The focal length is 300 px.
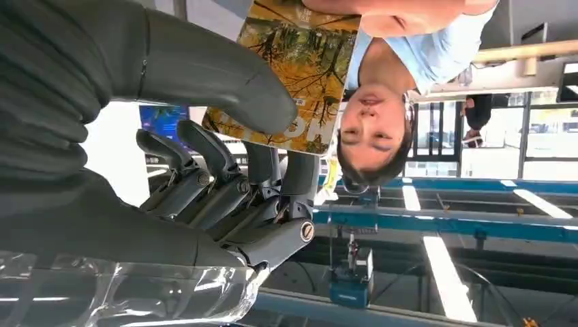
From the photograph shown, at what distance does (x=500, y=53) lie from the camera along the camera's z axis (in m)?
2.035

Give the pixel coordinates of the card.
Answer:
(300, 75)
